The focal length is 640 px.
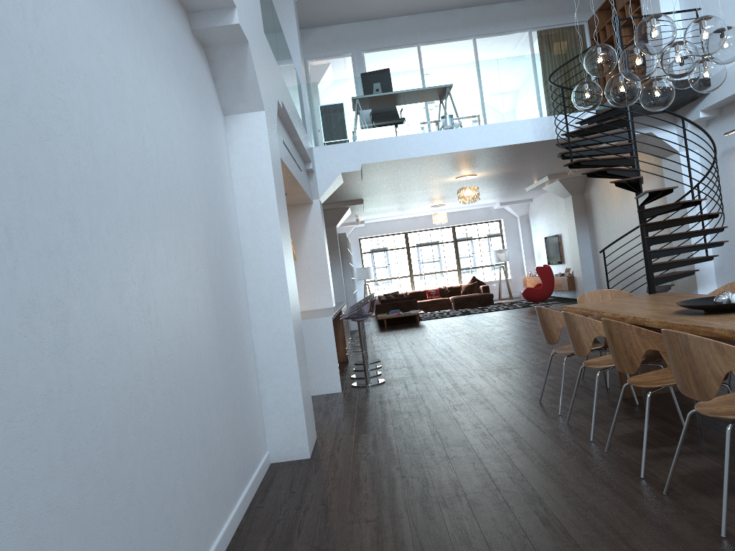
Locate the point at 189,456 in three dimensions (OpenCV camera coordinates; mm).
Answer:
(-785, 798, 2803)

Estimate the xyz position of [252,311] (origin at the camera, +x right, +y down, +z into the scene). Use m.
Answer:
(-0.83, 0.26, 4.61)

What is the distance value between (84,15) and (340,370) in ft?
23.1

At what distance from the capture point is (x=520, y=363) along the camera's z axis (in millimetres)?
7543

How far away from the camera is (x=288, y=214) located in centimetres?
981

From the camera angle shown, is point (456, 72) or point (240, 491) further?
point (456, 72)

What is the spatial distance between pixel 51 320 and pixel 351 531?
6.50 ft

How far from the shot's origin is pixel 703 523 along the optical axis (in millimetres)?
2754

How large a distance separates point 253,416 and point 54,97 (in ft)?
9.12

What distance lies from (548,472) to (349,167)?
22.6 feet

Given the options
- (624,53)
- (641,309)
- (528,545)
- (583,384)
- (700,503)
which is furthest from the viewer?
(583,384)

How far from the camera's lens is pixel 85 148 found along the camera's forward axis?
6.99ft

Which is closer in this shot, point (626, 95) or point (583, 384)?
point (626, 95)

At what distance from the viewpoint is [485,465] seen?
3.91 meters

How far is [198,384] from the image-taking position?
3.09 m

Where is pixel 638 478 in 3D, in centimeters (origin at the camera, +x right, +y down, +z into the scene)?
(144, 108, 338)

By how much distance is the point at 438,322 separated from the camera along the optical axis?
1473cm

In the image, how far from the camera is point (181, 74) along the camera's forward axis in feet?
11.6

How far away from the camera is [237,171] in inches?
182

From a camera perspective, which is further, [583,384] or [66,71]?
[583,384]

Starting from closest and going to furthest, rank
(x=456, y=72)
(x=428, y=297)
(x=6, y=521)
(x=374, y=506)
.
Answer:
(x=6, y=521)
(x=374, y=506)
(x=456, y=72)
(x=428, y=297)

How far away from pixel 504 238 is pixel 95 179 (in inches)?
761

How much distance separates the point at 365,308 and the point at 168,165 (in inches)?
175
